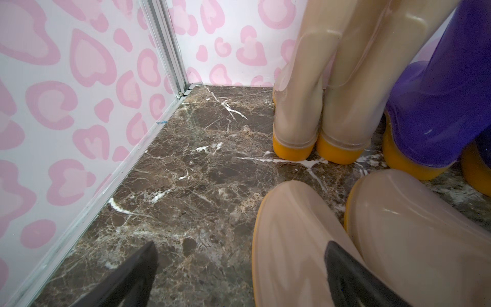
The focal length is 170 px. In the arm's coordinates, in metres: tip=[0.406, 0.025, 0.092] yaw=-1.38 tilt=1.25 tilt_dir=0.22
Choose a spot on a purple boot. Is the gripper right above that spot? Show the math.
Purple boot: at (438, 103)
Going straight down, the gripper lands at: (246, 282)
Error right in the image ≈ 0.190 m
Error up in the image ≈ 0.115 m
Image right, in the arm's axes = (cos(yaw), sin(yaw)) = (cos(-1.38), sin(-1.38)) = (0.190, -0.982)
Image up, in the arm's axes = (-sin(yaw), cos(yaw)) = (0.982, 0.190)
Move = error right * image right + error up * image up = 0.190 * (0.190, -0.982) + 0.115 * (0.982, 0.190) = (0.149, -0.165) m
Target = tip + move = (0.406, 0.025) + (0.149, -0.165) = (0.555, -0.140) m
Length of the move = sqrt(0.149^2 + (-0.165)^2) = 0.222 m
Lined up (within 0.02 m)? 0.222 >= 0.02, so no
